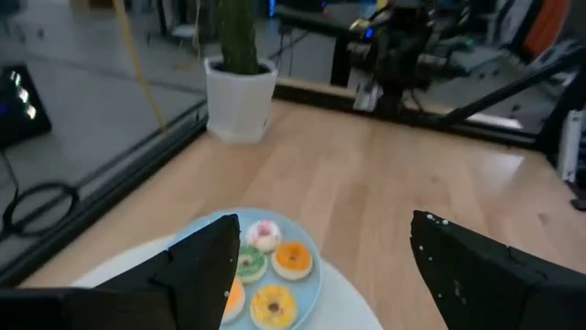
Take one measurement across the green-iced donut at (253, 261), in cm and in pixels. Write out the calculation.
True size ≈ 4.4 cm
Edge pixels: (251, 246), (251, 282)
Apparent size = 282 − 246 = 36 px
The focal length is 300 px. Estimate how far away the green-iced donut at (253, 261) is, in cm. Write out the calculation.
Distance = focal length × true size ÷ apparent size = 300 × 4.4 ÷ 36 = 36.7 cm
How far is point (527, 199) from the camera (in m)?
0.52
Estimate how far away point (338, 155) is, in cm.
58.9
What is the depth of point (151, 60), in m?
3.48
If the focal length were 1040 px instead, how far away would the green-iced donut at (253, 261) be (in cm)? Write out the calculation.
Distance = focal length × true size ÷ apparent size = 1040 × 4.4 ÷ 36 = 127.1 cm
